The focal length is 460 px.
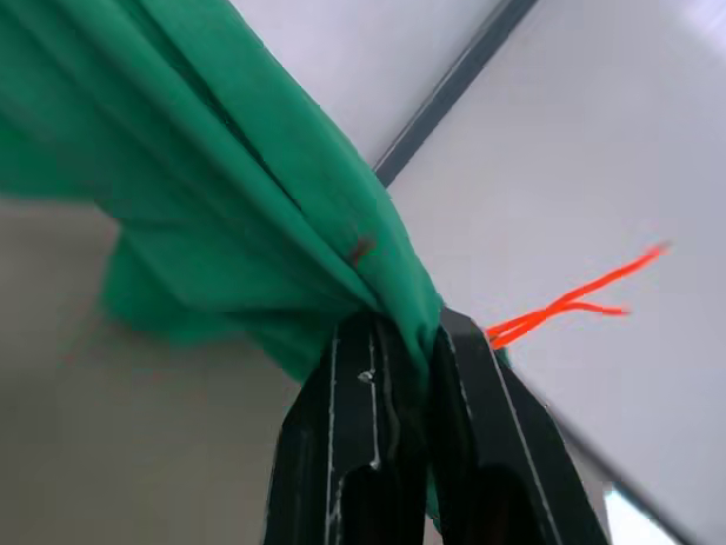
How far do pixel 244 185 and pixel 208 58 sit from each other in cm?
2.2

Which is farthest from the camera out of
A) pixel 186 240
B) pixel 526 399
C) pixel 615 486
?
pixel 615 486

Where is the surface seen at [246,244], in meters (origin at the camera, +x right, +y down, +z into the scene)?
(-0.023, -0.006, 0.092)

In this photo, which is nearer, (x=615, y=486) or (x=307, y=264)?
(x=307, y=264)

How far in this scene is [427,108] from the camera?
715 mm

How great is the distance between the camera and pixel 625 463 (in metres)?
0.725

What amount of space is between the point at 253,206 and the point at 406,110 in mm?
686

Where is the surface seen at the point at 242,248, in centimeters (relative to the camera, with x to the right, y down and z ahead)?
(-2.4, -0.5, 9.3)

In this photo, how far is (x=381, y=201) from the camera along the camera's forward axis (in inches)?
3.20

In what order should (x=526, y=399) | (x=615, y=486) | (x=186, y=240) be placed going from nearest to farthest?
(x=526, y=399)
(x=186, y=240)
(x=615, y=486)

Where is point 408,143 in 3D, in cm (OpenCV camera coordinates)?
(7.1, -20.2, 72.3)

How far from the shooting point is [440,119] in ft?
2.330

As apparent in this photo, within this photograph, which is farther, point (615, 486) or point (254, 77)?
point (615, 486)

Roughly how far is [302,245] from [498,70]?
0.690m

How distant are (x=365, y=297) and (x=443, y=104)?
70.2cm

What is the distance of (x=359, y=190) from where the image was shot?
79mm

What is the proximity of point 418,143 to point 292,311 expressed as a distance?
2.212ft

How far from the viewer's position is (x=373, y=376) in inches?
2.62

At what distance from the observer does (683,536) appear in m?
0.730

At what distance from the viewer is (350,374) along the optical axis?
0.215ft

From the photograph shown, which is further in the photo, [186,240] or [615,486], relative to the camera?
[615,486]

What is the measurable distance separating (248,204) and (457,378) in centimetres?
4.6

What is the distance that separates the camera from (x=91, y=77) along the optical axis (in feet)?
0.265
